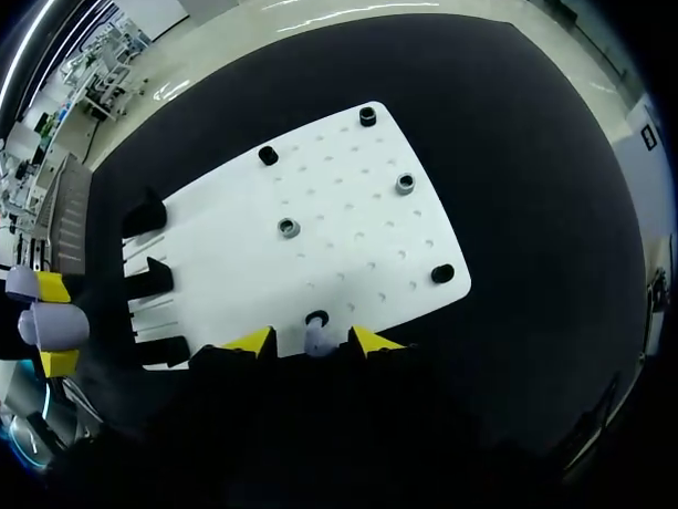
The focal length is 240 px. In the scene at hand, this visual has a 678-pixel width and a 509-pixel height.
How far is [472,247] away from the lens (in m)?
0.140

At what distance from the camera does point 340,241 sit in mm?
148

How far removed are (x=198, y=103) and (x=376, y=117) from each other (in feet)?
0.701

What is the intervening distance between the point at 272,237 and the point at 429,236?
0.104 metres

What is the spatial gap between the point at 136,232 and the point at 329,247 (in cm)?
17.6

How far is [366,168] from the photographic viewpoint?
0.503 feet

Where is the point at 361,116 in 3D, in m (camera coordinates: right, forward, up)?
(0.018, 0.149, 0.100)

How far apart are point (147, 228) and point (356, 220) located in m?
0.179

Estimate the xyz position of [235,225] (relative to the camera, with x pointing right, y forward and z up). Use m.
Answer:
(-0.076, 0.160, 0.021)

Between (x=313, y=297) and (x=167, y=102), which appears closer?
(x=313, y=297)

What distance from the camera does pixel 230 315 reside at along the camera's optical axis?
15.0 cm

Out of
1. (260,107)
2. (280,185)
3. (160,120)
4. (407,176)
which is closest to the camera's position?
(407,176)

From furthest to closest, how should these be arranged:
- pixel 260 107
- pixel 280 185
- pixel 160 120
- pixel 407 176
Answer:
1. pixel 160 120
2. pixel 260 107
3. pixel 280 185
4. pixel 407 176

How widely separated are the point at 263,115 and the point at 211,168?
2.68 inches

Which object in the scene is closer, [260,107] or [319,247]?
[319,247]

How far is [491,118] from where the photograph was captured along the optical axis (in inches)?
5.96

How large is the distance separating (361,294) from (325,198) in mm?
67

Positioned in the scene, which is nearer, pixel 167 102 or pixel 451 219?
pixel 451 219

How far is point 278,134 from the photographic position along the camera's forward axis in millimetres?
172

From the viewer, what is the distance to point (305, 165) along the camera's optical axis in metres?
0.159

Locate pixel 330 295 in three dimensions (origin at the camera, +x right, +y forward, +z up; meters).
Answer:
(-0.005, 0.144, -0.026)

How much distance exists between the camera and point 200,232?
0.163 meters

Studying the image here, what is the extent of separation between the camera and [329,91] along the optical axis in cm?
17.3
